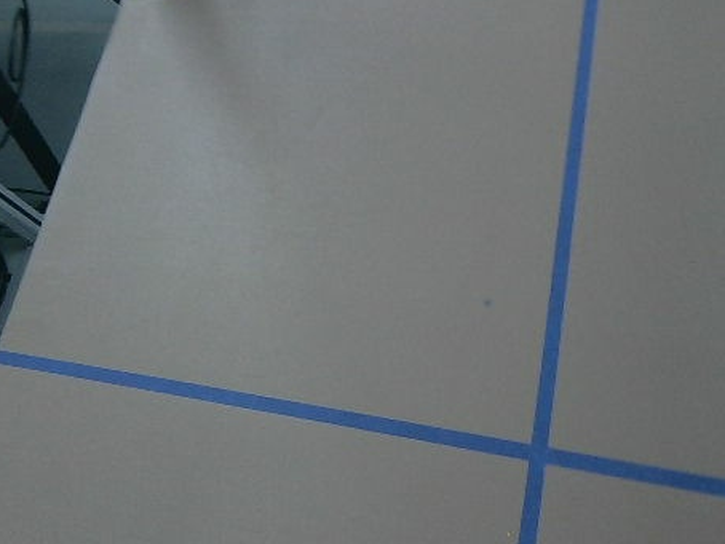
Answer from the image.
1. Hey, which is nearer the camera, the surface at (553, 536) or the surface at (168, 471)?
The surface at (553, 536).
2. How far off is the surface at (345, 535) from whoever took this picture, in mm?
455 millimeters.
3. What's the distance from my viewpoint to the surface at (462, 150), in mm?
550 millimeters.
4. How far is the surface at (553, 536) from the surface at (524, 295), in mm?
152 millimeters.
